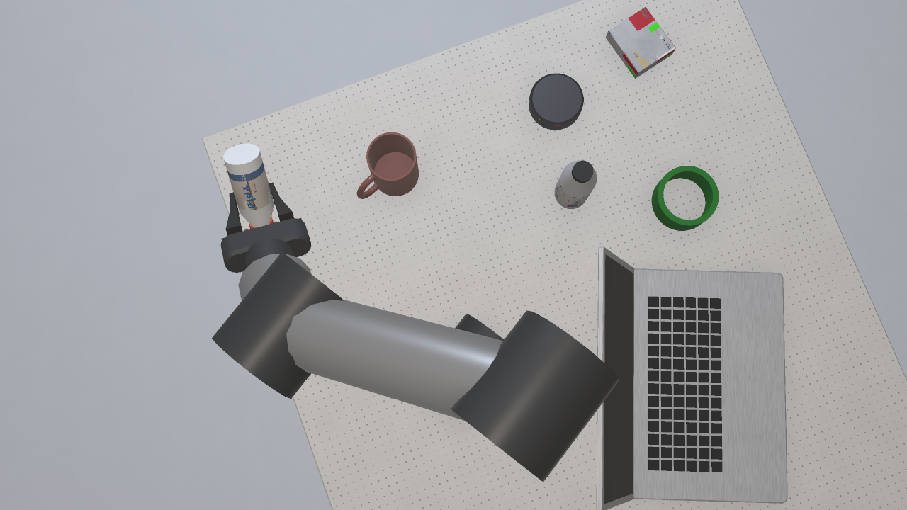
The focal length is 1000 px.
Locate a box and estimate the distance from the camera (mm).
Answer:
(640,42), 1583 mm

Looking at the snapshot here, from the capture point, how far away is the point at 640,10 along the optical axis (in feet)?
5.219

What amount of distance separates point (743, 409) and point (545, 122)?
0.533 meters

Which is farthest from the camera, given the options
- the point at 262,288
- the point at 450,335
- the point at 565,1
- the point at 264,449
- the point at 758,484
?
the point at 565,1

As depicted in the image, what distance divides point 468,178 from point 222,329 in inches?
25.83

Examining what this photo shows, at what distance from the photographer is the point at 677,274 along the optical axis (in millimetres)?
1547

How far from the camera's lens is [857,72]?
2513mm

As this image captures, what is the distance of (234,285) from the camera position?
2.434 m

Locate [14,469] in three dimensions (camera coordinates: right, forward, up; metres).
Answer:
(-1.041, 2.369, -0.510)

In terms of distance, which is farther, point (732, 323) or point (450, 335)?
point (732, 323)

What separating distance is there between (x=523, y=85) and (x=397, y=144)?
0.234 metres

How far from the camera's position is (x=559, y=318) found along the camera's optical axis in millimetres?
1549

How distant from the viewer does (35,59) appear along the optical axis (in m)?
2.520

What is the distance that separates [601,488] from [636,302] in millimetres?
343

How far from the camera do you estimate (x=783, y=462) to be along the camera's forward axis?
1.504 m

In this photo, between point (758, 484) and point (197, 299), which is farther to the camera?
point (197, 299)

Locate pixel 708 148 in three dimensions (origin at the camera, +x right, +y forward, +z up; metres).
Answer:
(0.405, 1.589, 0.170)

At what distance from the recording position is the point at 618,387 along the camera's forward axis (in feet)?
4.645

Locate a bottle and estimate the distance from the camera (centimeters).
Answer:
(249, 184), 118.8 centimeters
